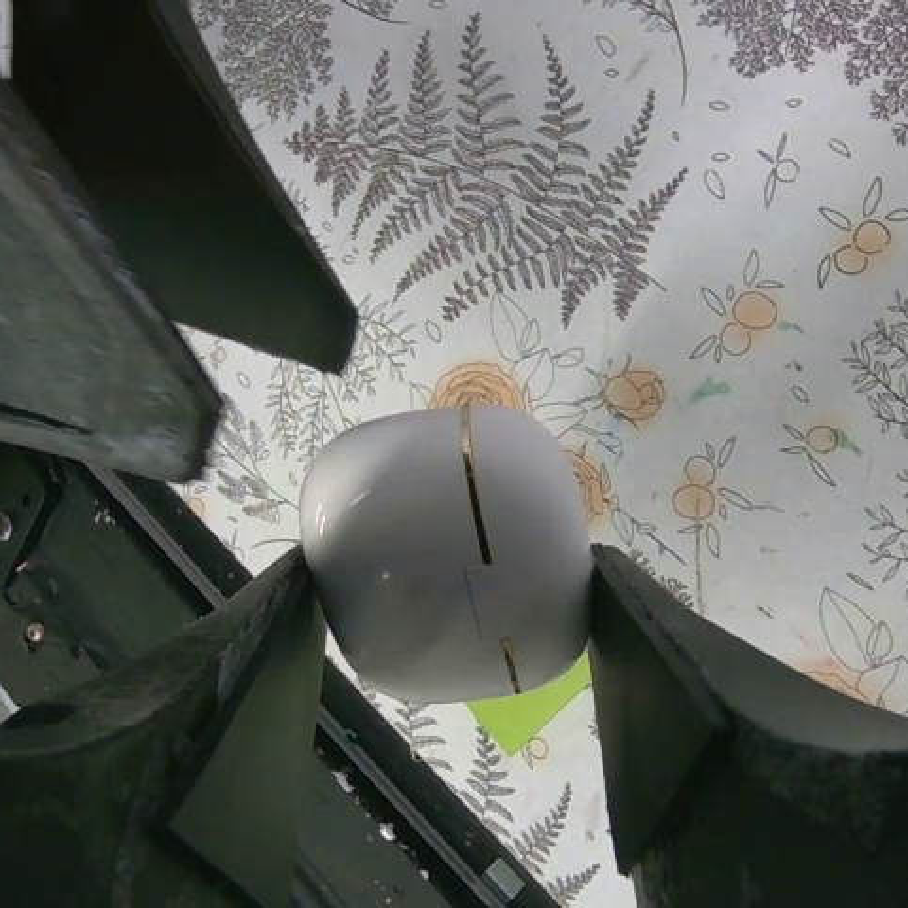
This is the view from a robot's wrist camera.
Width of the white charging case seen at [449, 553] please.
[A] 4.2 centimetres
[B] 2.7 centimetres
[A]
